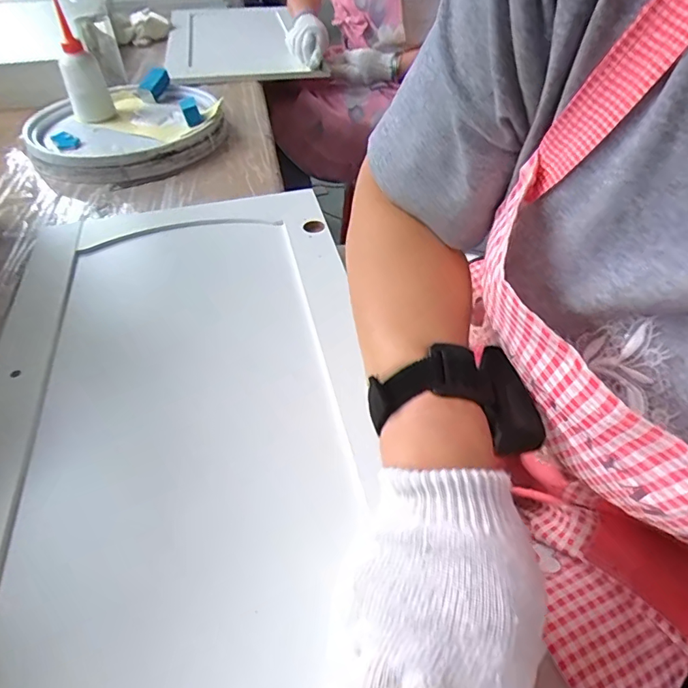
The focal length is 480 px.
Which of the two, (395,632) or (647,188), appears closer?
(647,188)

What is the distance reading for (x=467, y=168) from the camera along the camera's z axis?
261mm

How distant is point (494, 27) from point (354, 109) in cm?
90.2

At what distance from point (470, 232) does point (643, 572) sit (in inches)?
10.33

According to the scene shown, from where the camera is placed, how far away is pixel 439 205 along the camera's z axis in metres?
0.288

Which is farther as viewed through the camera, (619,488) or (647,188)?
(619,488)

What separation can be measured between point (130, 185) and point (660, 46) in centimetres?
65.4

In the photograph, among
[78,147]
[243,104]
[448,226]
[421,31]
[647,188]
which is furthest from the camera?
[421,31]

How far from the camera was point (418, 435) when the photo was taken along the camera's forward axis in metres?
0.263

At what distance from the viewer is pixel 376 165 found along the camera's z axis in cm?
31.5

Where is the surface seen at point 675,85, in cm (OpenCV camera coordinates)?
(11.8, -9.2, 17.2)

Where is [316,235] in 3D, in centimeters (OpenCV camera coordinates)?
(-3.2, -12.6, 56.7)

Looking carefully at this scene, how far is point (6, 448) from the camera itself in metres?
0.380

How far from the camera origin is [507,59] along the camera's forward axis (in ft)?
0.701

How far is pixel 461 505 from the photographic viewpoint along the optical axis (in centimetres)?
24.2

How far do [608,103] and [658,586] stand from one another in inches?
12.32

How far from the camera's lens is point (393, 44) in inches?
39.39

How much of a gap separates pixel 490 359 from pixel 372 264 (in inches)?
4.07

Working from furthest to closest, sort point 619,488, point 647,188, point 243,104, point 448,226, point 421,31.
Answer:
1. point 421,31
2. point 243,104
3. point 448,226
4. point 619,488
5. point 647,188

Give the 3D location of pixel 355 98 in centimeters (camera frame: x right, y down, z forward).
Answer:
(2.5, -52.7, 104.2)

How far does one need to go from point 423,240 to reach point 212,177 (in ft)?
1.618

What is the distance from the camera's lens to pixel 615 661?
1.003ft
